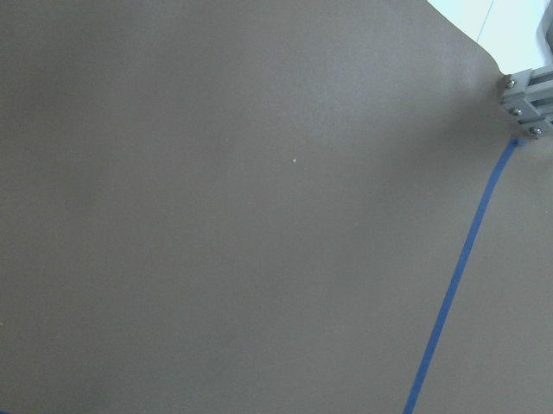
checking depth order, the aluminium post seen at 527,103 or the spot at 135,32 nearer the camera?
The spot at 135,32
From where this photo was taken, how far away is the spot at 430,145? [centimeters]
Around 34.1 centimeters
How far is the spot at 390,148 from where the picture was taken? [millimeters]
Around 323 millimeters
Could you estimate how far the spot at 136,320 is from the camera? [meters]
Around 0.246 meters
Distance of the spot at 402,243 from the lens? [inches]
Around 13.0 inches
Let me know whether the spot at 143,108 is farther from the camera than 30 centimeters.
No
